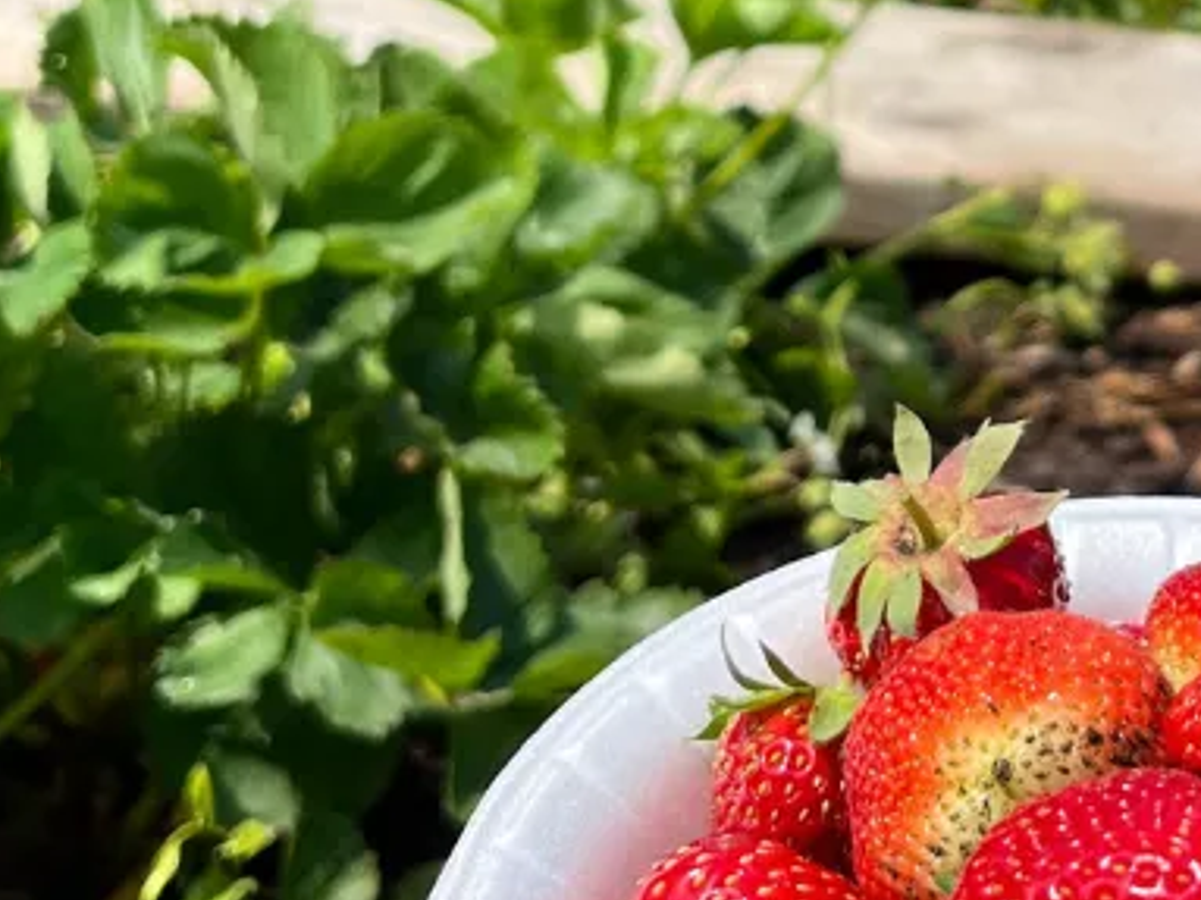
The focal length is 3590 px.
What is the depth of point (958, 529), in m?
0.359
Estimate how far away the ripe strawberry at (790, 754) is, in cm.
36.1
